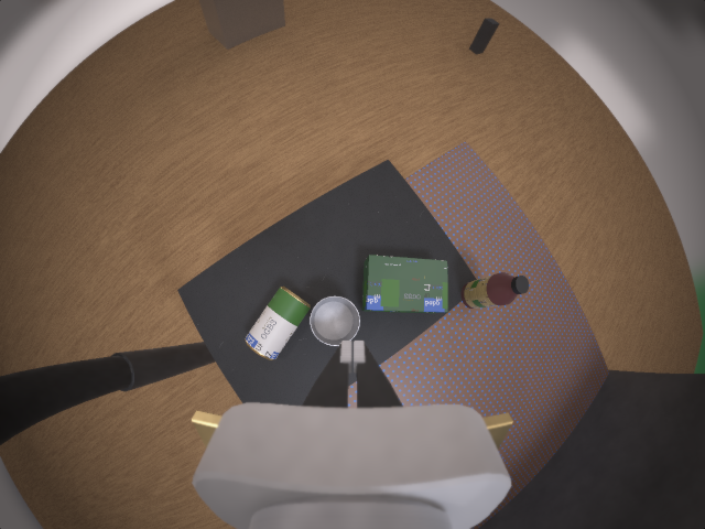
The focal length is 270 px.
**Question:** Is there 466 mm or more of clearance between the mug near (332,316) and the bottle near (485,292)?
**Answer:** No.

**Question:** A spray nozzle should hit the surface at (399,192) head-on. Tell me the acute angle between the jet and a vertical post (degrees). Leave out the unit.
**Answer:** 0

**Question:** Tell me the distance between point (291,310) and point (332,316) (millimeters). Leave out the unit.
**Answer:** 91

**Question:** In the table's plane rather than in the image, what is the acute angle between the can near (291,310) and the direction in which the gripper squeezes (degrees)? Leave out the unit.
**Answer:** 57

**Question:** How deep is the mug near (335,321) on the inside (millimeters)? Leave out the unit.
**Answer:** 84

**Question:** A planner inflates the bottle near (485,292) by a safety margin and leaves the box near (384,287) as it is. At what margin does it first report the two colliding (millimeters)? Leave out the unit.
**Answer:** 62

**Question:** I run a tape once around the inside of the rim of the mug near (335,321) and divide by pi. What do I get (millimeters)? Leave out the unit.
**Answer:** 77

